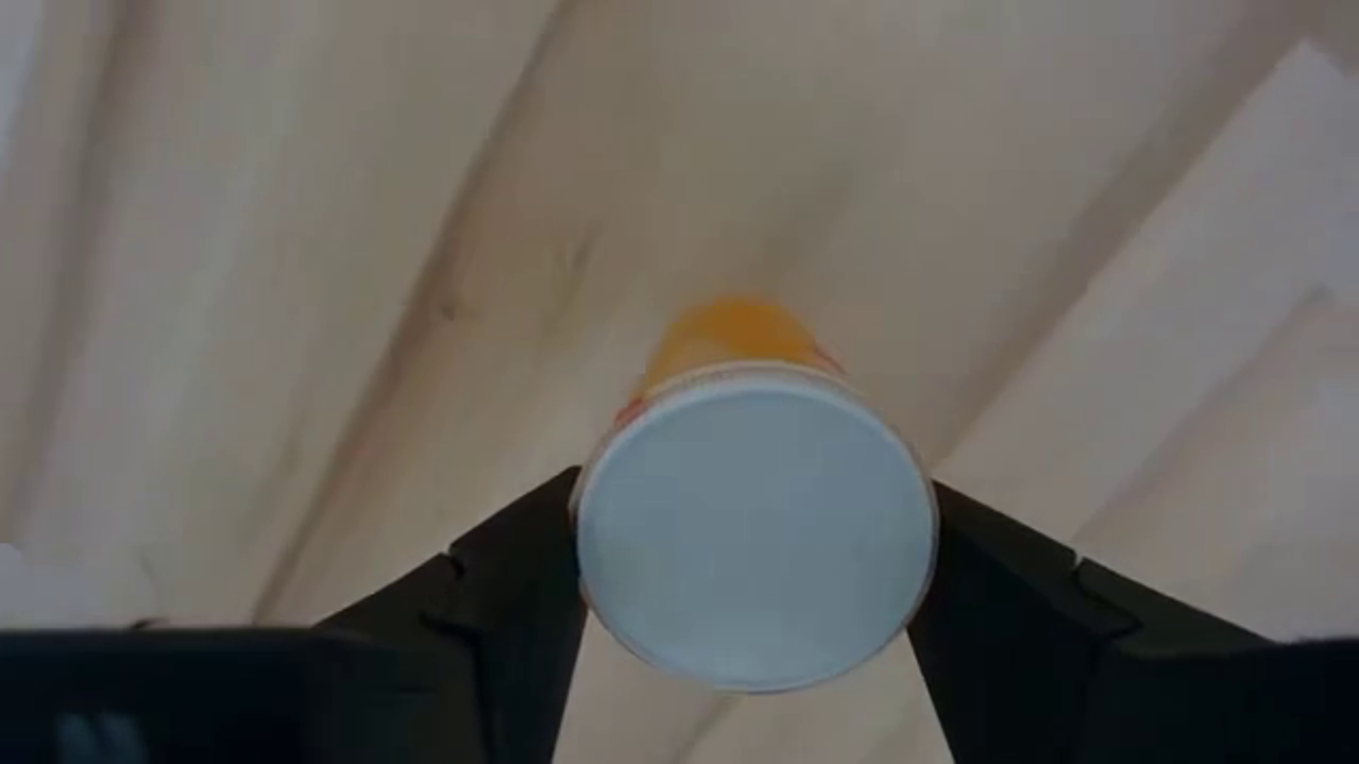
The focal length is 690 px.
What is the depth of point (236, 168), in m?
0.15
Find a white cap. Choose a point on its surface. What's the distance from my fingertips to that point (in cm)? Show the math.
Where the fingertips would meet: at (748, 509), depth: about 11.0 cm
White cap: at (757, 521), depth: about 7.5 cm
Ahead = object depth - fingertip depth = 7.5 - 11.0 = -3.5 cm
Right of the fingertips: about -0.2 cm
Down from the fingertips: about -0.5 cm
Distance = sqrt(ahead^2 + right^2 + down^2) = sqrt((-3.5)^2 + (-0.2)^2 + (-0.5)^2) = 3.5 cm
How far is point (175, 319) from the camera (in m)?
0.16
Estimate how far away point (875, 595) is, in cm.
7.9
